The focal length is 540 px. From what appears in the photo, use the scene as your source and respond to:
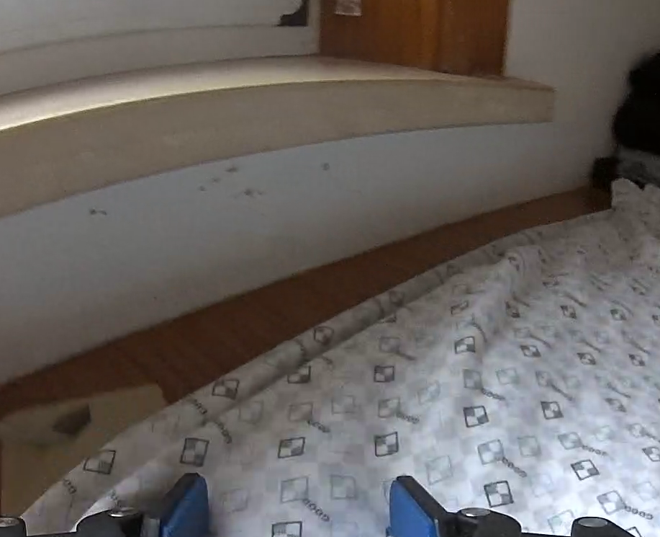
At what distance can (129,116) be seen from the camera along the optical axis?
166 mm

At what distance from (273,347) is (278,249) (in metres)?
0.065

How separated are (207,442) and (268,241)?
128 mm

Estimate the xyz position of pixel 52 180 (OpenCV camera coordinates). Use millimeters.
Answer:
(-86, -31, 153)

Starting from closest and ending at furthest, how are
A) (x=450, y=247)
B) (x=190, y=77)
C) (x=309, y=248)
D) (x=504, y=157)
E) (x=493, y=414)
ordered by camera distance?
(x=493, y=414), (x=190, y=77), (x=309, y=248), (x=450, y=247), (x=504, y=157)

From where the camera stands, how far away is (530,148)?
0.442m

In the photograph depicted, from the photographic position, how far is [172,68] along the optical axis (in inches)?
10.88

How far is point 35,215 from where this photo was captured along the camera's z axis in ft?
0.609

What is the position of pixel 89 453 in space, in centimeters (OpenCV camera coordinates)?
(-8.5, 6.3, 16.8)

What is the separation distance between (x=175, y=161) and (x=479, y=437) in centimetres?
14.5

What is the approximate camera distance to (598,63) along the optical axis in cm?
48.9

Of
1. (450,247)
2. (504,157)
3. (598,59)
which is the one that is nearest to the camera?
(450,247)

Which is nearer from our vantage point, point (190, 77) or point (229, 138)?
point (229, 138)

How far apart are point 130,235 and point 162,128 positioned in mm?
62

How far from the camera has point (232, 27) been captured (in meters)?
0.322

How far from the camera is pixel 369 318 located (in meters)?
0.251

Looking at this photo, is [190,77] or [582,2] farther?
[582,2]

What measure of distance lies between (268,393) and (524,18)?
0.337 m

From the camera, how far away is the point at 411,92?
25.7 cm

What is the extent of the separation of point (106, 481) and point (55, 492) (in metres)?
0.017

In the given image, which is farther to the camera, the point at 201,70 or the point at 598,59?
the point at 598,59

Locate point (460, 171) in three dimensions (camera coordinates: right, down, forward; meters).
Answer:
(0.094, -0.072, 0.375)

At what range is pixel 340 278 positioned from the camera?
297mm
